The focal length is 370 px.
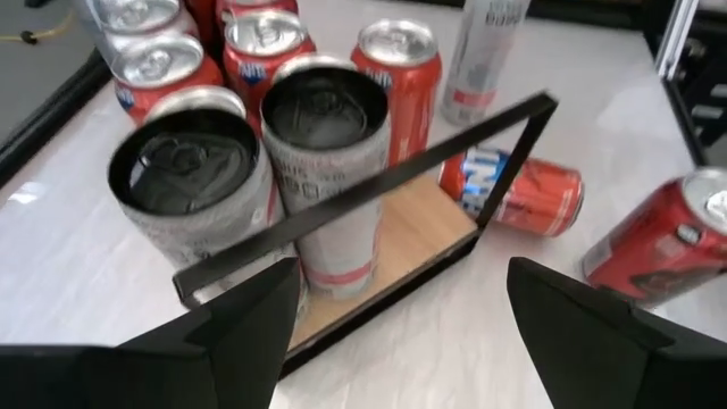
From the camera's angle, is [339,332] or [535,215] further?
[535,215]

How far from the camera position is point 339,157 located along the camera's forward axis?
5.66 inches

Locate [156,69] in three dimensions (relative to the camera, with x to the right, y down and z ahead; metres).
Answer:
(-0.127, -0.083, 0.220)

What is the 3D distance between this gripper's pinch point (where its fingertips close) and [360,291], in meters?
0.16

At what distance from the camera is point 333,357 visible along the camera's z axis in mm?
287

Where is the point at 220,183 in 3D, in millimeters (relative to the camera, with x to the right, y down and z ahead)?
(-52, -9, 132)

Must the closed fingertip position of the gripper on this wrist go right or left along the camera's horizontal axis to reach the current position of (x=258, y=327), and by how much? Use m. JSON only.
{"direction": "left", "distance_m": 0.033}

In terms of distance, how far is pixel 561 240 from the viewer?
35.2cm

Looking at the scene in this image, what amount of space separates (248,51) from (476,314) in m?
0.26

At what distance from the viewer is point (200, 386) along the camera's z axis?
0.184ft

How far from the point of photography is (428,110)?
0.27 meters

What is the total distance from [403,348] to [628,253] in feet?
0.60

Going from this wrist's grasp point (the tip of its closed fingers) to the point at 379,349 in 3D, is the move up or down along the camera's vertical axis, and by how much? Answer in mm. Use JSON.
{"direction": "down", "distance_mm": 93}

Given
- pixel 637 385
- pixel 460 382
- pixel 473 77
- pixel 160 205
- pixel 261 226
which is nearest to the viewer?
pixel 637 385

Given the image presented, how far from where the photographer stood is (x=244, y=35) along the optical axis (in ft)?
0.79

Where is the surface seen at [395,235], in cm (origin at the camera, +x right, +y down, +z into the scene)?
(2.4, 2.2, 29.8)

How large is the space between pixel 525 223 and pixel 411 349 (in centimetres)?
14.7

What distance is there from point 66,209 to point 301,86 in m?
0.34

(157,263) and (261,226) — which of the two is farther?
(157,263)

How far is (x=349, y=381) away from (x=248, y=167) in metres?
0.20

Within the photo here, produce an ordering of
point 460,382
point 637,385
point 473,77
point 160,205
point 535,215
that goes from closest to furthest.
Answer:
point 637,385, point 160,205, point 460,382, point 535,215, point 473,77

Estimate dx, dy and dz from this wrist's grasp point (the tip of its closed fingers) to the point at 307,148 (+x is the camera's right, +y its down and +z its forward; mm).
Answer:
(-33, -42, 32)

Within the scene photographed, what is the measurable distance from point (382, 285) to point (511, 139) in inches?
10.30

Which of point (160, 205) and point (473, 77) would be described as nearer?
point (160, 205)

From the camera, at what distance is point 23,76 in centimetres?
174.2

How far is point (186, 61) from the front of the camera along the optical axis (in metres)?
0.23

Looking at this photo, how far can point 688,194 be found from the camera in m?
0.23
